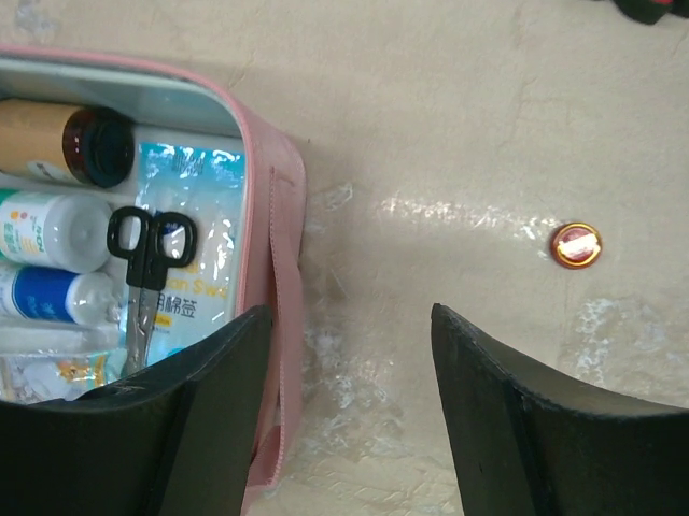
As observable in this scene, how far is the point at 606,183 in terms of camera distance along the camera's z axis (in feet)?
0.769

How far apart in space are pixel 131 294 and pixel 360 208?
0.480 ft

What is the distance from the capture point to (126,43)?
0.268m

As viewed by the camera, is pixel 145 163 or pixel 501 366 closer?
pixel 501 366

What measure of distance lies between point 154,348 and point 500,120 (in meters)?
0.241

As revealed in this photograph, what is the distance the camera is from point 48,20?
0.901 ft

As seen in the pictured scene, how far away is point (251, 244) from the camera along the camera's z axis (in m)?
0.179

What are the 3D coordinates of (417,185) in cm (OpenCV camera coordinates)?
(3.7, -4.6, 24.8)

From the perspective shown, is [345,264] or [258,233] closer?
[258,233]

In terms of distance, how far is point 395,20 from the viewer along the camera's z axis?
24.6 centimetres

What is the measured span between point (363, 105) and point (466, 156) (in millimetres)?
68

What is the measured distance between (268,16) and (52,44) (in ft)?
0.484

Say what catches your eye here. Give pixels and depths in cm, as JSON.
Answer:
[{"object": "white bottle", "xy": [48, 228], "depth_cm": 22.3}, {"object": "red cap", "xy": [574, 244], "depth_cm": 23.3}]

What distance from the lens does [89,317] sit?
0.809 ft

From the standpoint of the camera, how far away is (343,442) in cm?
26.0

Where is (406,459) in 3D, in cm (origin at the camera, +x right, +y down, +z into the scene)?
(3.2, 11.8, 25.5)

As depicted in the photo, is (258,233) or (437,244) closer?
(258,233)

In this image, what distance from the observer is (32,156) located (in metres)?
0.226
